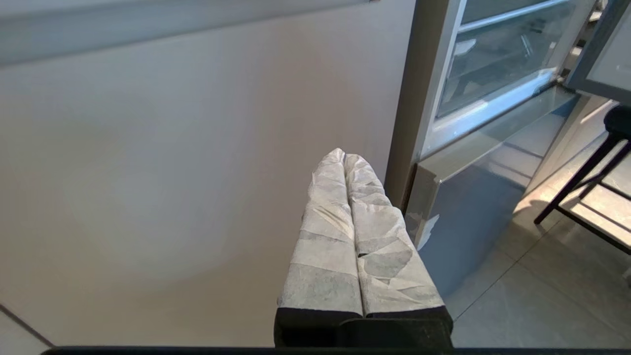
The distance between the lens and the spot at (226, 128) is 0.348 m.
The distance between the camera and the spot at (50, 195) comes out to 0.279 m.
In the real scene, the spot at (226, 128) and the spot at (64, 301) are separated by 0.252 m, point to point.
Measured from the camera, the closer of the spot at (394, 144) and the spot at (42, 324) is the spot at (42, 324).
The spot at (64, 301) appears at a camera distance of 0.344 m.
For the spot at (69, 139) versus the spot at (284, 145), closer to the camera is the spot at (69, 139).
